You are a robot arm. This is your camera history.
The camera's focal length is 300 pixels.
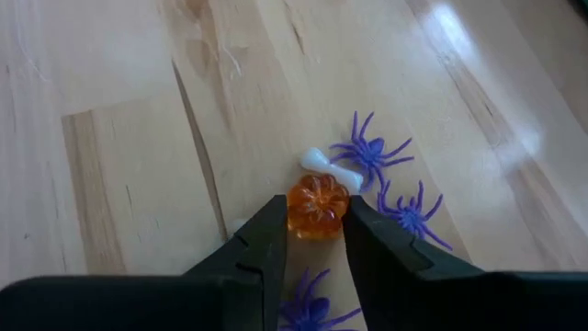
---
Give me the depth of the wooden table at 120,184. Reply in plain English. It's 10.4 cm away.
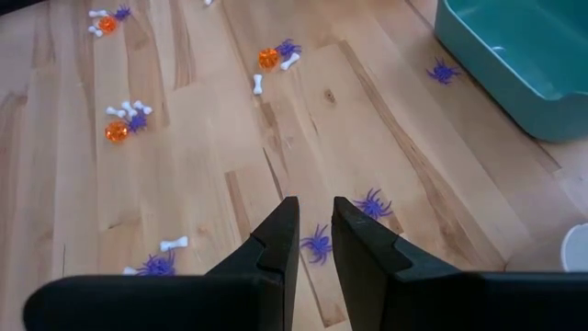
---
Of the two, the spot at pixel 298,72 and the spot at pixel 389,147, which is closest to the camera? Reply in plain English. I'd say the spot at pixel 389,147.
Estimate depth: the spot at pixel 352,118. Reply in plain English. Approximately 29.6 cm.
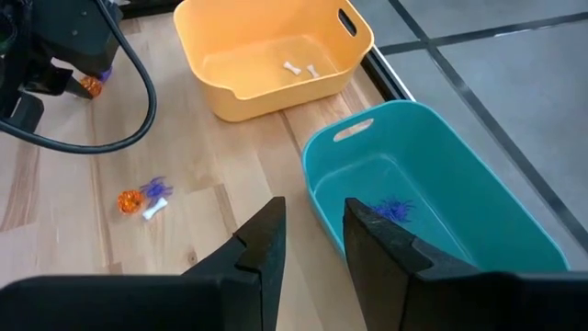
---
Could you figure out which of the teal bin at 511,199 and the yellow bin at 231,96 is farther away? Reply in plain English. The yellow bin is deeper.
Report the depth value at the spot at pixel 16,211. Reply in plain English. I'd estimate 28.3 cm.
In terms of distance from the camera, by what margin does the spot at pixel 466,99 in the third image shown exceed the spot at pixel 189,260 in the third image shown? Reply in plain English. It's 128.4 cm farther away.
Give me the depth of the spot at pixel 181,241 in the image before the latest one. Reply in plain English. Maybe 26.5 cm.
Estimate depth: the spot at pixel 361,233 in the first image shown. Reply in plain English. It's roughly 8.6 cm from the lens.
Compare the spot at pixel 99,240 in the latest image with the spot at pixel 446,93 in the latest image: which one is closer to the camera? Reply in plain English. It's the spot at pixel 99,240 in the latest image.
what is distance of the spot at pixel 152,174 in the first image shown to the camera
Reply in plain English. About 10.7 cm.
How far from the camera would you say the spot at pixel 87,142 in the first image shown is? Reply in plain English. It's about 10.7 cm away.
